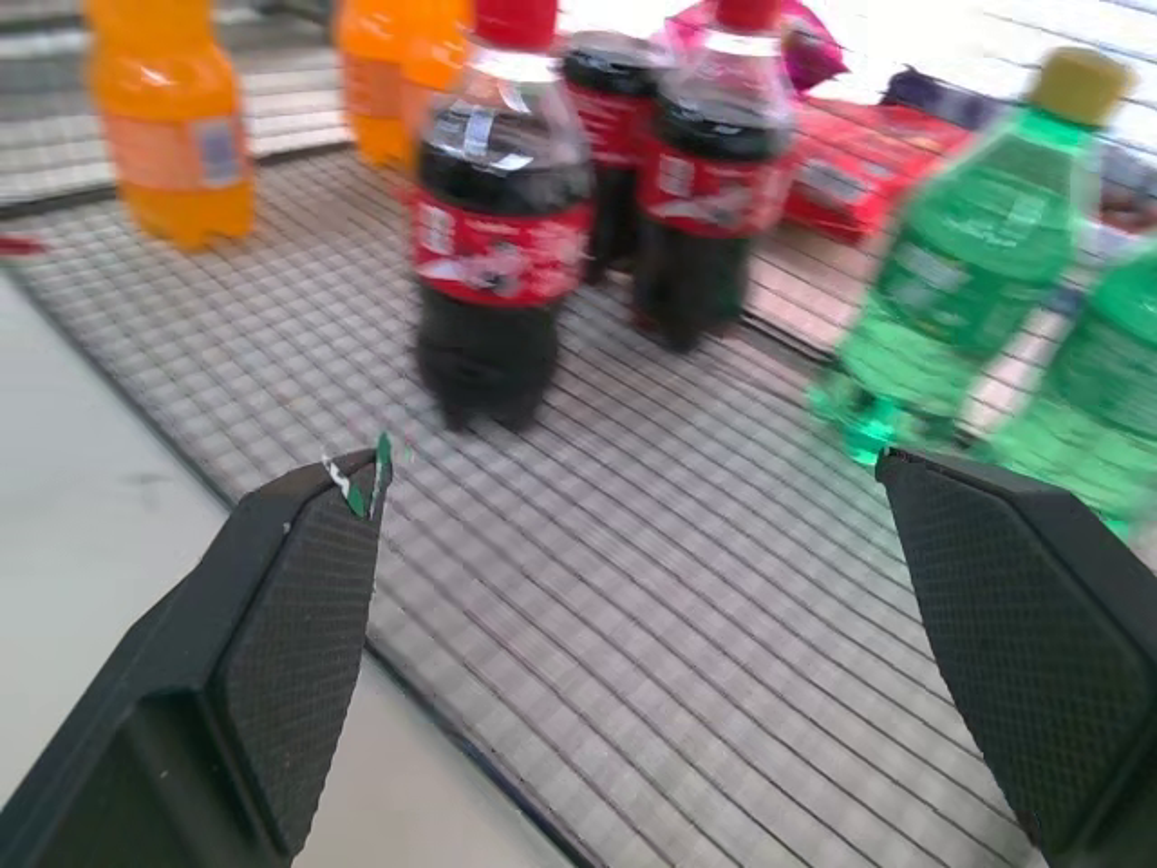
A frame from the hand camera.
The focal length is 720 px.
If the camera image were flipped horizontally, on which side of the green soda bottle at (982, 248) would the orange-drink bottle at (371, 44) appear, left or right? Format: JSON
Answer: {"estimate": "right"}
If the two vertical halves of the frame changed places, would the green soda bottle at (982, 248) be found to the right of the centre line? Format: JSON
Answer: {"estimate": "no"}
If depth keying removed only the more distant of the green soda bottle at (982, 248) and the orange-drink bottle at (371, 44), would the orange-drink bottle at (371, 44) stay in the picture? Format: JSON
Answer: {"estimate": "no"}
